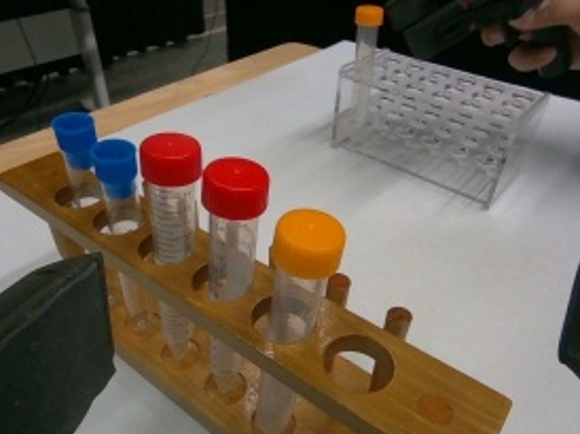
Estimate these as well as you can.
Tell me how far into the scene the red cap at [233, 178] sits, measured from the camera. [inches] 5.6in
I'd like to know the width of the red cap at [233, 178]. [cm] 2.0cm
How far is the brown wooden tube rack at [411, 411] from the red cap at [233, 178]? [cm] 8.8cm
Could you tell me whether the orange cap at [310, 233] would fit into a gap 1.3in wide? yes
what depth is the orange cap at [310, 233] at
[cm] 13.3cm
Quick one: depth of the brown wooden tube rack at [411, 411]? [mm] 135mm
